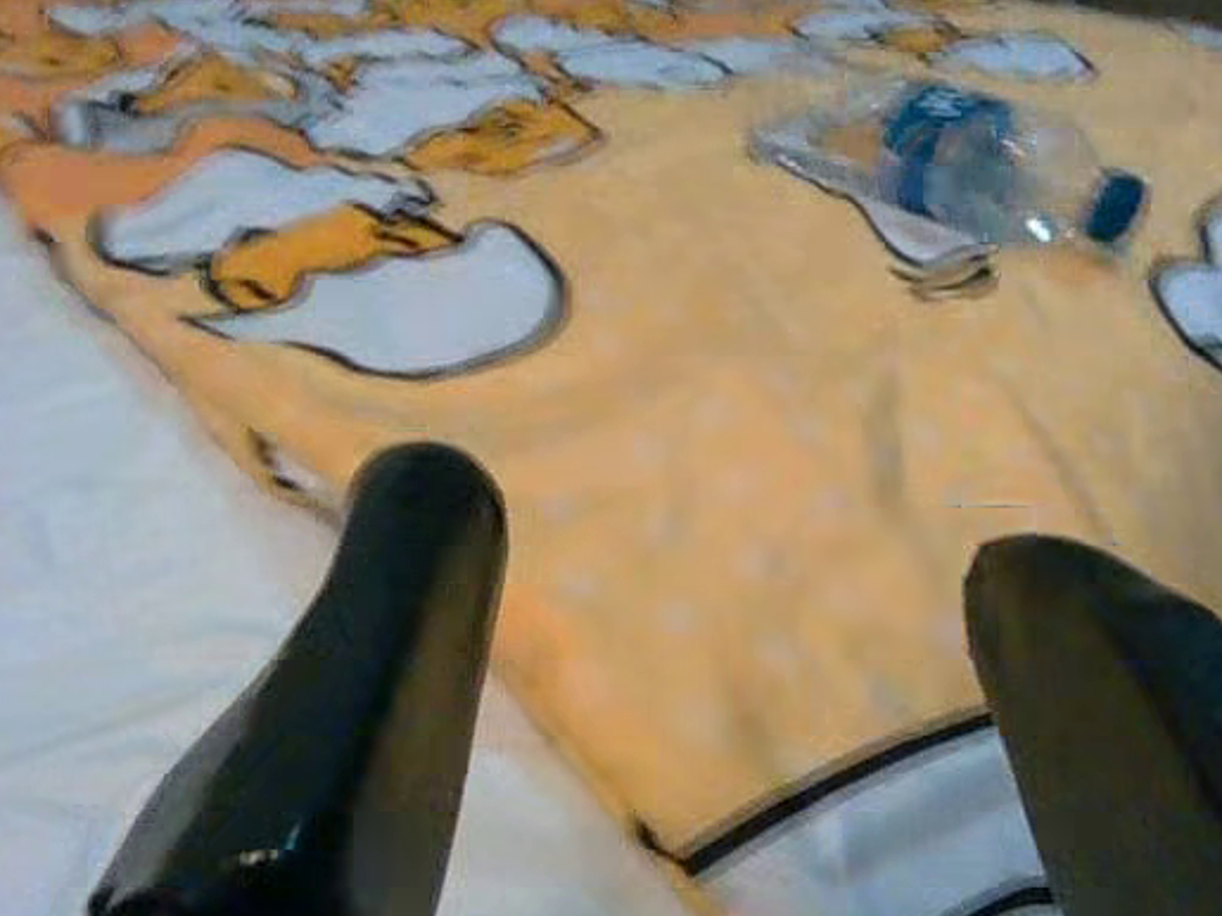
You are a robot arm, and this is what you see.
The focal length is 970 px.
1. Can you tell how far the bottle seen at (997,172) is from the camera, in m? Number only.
0.423
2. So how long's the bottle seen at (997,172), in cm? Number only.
11.4
